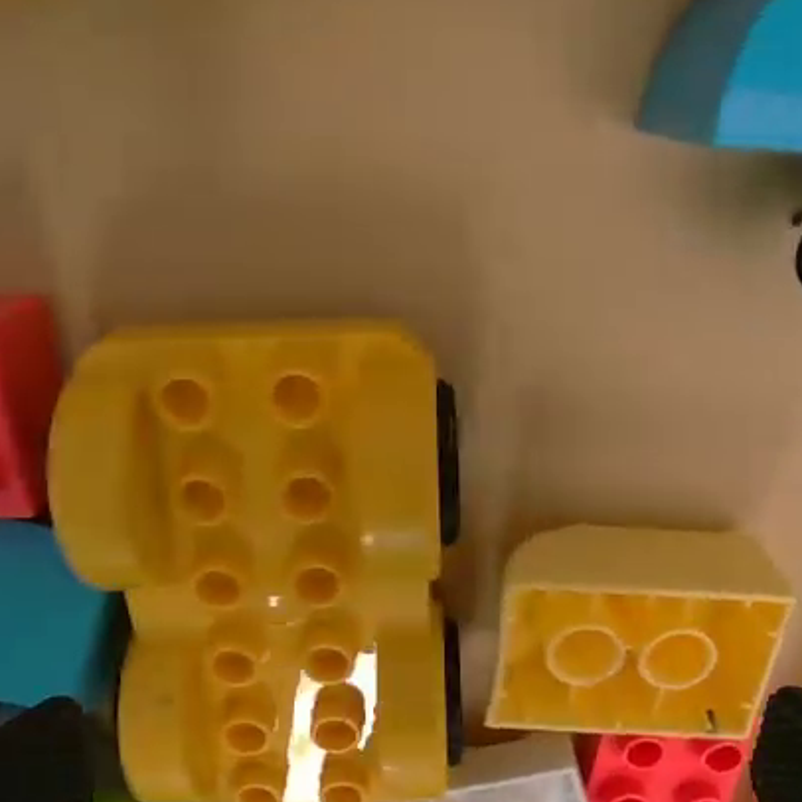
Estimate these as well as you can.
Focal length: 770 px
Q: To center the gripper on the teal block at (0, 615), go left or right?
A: Left.
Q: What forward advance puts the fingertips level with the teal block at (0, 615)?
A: Around 3.1 cm.
